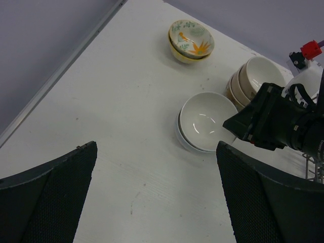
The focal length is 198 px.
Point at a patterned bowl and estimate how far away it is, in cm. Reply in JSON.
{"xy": [191, 39], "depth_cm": 55.1}
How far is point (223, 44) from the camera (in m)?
0.61
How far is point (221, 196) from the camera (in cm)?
41.7
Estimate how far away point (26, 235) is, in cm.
7.8
